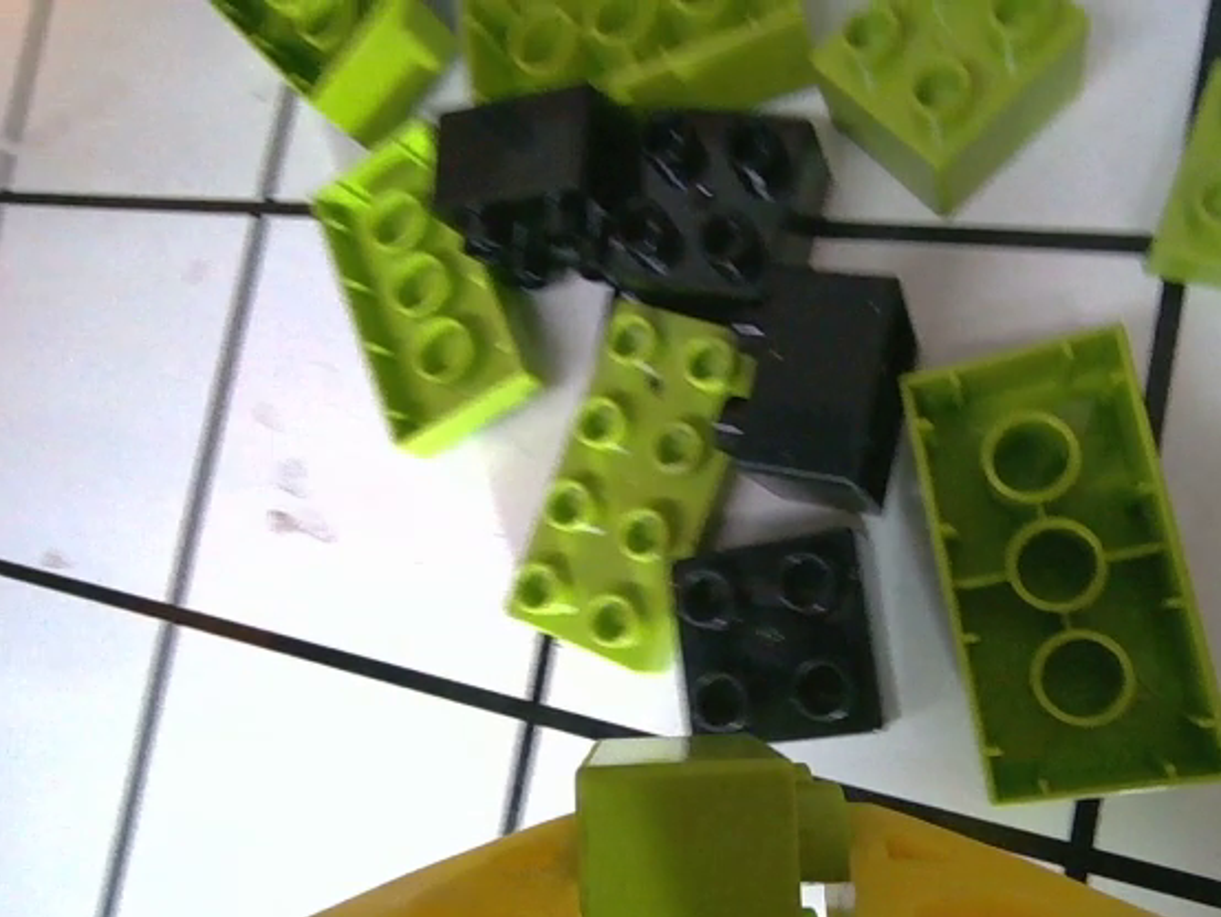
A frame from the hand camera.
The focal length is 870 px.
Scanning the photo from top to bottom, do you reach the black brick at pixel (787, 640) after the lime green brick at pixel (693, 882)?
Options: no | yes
no

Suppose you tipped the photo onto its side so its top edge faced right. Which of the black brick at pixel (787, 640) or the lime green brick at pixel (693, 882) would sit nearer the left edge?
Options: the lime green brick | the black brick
the lime green brick

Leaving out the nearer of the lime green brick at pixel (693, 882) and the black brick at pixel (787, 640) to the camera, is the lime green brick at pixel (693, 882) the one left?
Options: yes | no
no

